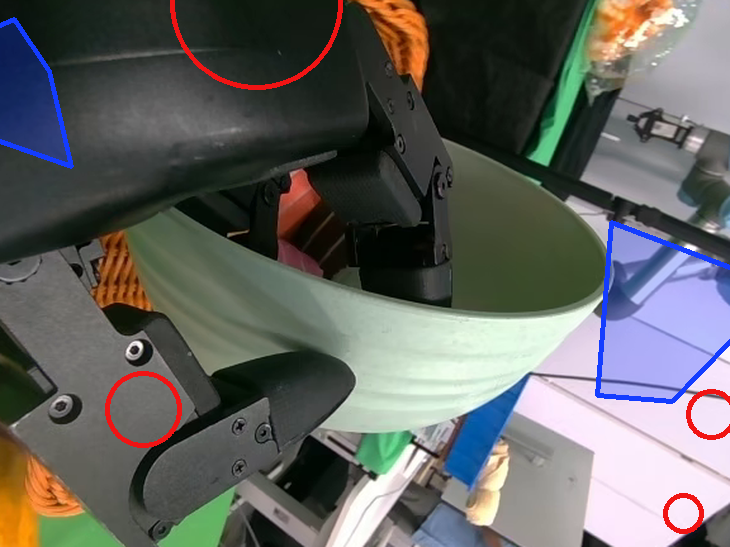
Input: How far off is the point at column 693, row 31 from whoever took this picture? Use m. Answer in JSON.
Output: {"estimate_m": 1.36}
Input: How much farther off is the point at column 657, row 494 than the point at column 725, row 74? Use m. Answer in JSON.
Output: {"estimate_m": 0.55}
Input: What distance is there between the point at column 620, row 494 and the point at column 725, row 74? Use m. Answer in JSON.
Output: {"estimate_m": 1.61}
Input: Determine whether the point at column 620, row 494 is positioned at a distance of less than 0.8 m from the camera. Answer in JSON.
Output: {"estimate": false}
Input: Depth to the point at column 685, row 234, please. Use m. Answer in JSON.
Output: {"estimate_m": 0.66}
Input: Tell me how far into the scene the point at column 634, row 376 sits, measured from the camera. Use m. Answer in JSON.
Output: {"estimate_m": 1.83}
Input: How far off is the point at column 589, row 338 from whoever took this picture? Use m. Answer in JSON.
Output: {"estimate_m": 1.88}
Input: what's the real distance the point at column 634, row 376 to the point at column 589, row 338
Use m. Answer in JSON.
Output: {"estimate_m": 0.21}
